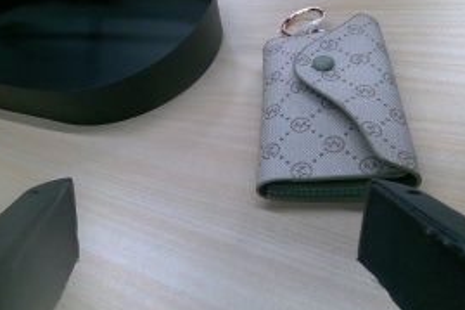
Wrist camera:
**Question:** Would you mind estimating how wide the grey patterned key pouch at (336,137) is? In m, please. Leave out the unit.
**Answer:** 0.062

